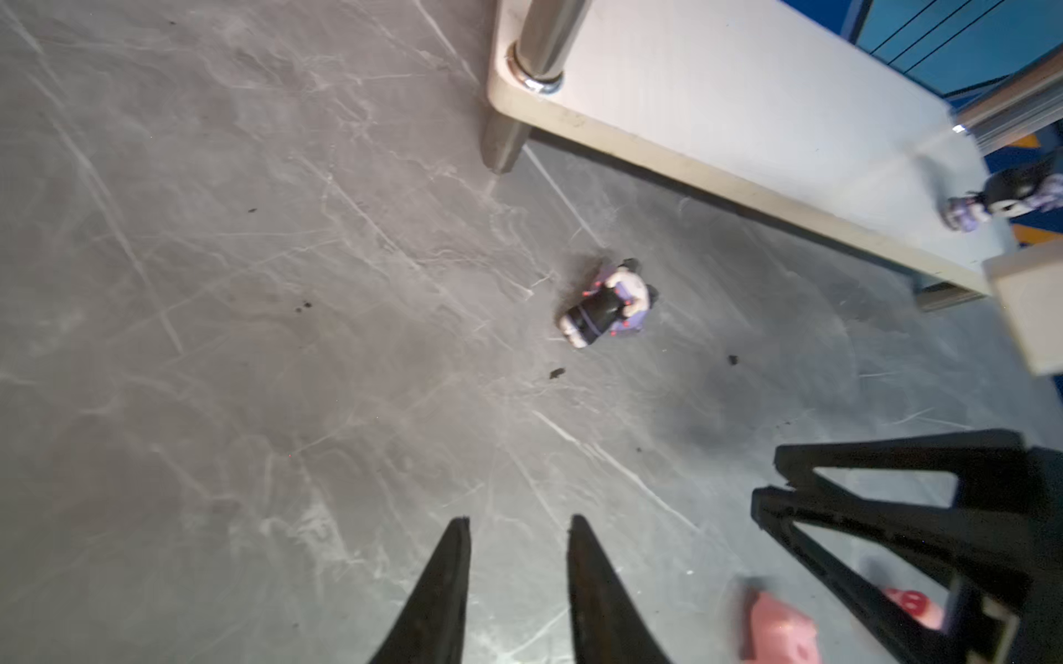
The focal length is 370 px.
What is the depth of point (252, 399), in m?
0.165
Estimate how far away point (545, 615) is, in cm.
18.2
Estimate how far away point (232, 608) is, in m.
0.144
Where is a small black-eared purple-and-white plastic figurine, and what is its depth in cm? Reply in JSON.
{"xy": [610, 312], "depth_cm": 21.2}
